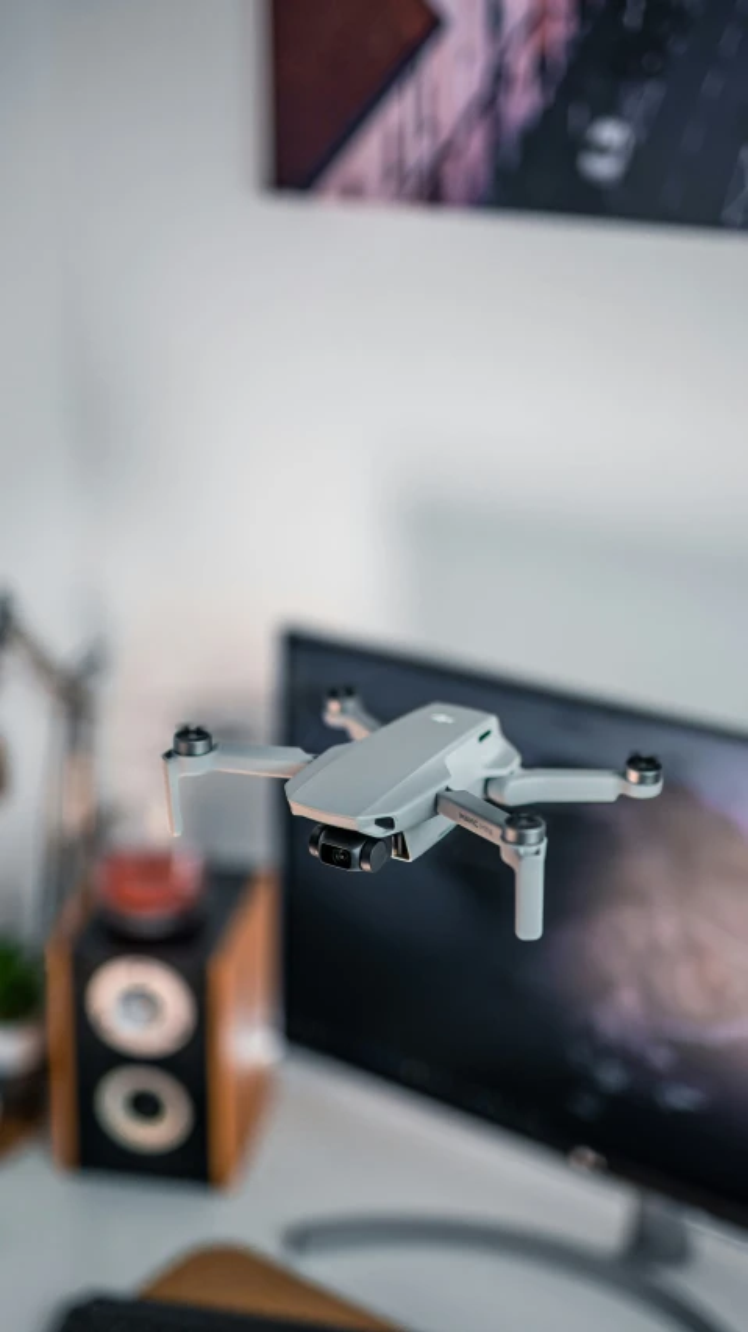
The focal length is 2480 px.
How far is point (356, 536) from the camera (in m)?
1.649
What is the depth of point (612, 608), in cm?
155.6
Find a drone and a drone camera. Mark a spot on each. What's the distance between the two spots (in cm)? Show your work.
Drone: at (416, 790), depth ≈ 111.5 cm
Drone camera: at (349, 850), depth ≈ 109.5 cm
Offset across the image ≈ 3.9 cm
Depth offset = 111.5 − 109.5 = 2.0 cm
Distance = √(offset across the image² + depth offset²) = √(3.9² + 2.0²) = 4.4 cm
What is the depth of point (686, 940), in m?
1.386
